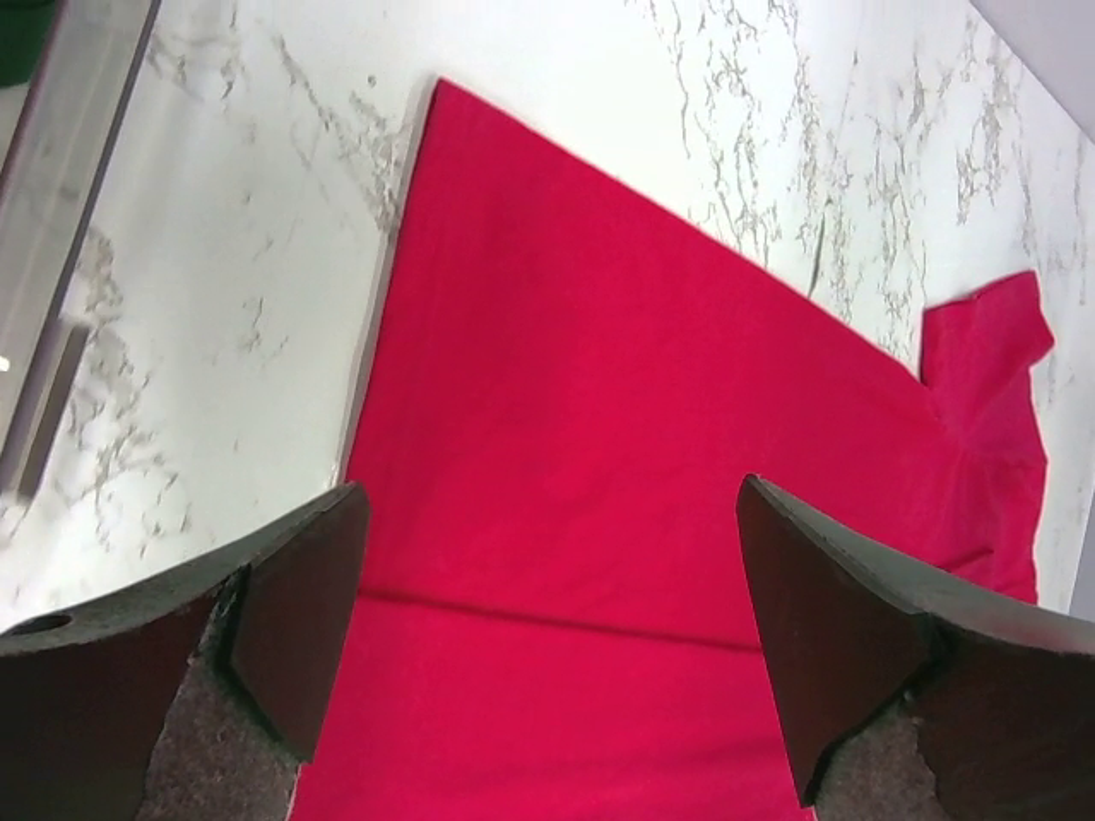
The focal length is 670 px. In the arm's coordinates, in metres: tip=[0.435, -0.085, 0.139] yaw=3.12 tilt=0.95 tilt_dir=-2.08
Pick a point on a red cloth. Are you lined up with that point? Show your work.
Red cloth: pixel (587, 372)
Where the gripper would land, going straight down: (371, 442)
Error right in the picture ≈ 0.098 m
Error up in the picture ≈ 0.026 m
Picture right, in the arm's axes = (cos(yaw), sin(yaw)) = (cos(3.12), sin(3.12)) = (-1.000, 0.022)
Picture up, in the arm's axes = (-sin(yaw), cos(yaw)) = (-0.022, -1.000)
Move = error right · picture right + error up · picture up = 0.098 · (-1.000, 0.022) + 0.026 · (-0.022, -1.000) = (-0.099, -0.024) m
Goal = tip + move = (0.435, -0.085) + (-0.099, -0.024) = (0.336, -0.109) m
Length of the move = √((-0.099)² + (-0.024)²) = 0.102 m
Lined up (within 0.02 m)? 0.102 ≥ 0.02, so no
